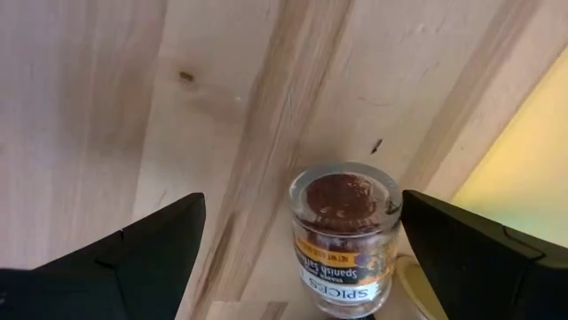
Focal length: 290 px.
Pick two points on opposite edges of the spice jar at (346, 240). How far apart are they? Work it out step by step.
Real size ≈ 3.8 cm
Edge pixels: (294, 246), (397, 236)
Size in pixels = √((397 - 294)² + (246 - 236)²) = 103 px
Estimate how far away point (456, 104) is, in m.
0.125
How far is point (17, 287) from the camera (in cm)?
4.0
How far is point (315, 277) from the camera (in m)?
0.108
